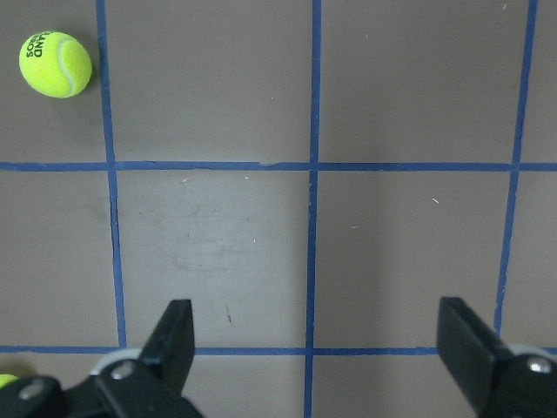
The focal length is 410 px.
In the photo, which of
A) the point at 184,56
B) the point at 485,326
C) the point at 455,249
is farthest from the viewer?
the point at 455,249

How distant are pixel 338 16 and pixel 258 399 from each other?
48.2cm

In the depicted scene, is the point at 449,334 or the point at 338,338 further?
the point at 338,338

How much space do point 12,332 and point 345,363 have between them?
42.9 cm

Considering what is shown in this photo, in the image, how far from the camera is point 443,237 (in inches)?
19.63

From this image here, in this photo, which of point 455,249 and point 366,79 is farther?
point 455,249

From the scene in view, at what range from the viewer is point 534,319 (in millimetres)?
519

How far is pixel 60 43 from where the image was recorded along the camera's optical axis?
40.7 centimetres

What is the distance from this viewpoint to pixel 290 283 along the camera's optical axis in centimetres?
50.8

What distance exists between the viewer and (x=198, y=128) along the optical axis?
47.3 centimetres

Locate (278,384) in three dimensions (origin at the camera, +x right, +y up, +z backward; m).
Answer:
(-0.010, -0.232, -0.534)

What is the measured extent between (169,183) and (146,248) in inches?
3.41

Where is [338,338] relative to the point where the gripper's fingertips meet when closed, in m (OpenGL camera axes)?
(0.056, -0.129, -0.363)

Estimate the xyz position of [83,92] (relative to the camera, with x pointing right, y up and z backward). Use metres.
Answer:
(-0.231, 0.131, -0.464)

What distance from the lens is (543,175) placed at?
19.11 inches

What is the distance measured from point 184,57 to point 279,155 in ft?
0.503

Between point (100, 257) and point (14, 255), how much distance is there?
106 mm

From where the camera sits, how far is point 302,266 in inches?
19.86

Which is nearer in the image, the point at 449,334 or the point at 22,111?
the point at 449,334

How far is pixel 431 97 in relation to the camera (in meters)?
0.468

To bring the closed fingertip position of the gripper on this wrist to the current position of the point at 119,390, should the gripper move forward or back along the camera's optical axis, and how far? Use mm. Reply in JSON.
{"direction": "back", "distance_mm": 68}

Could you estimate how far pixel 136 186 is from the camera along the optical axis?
1.591 feet

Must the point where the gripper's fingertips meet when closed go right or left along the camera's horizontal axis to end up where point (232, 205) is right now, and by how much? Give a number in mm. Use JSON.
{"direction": "left", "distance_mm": 75}

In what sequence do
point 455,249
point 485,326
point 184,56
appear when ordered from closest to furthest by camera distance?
point 485,326
point 184,56
point 455,249

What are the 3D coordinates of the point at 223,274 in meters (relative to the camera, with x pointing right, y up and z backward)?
(-0.078, -0.084, -0.506)

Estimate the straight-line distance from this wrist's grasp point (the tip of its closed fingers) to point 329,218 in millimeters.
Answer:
338

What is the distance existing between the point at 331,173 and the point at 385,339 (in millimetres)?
225
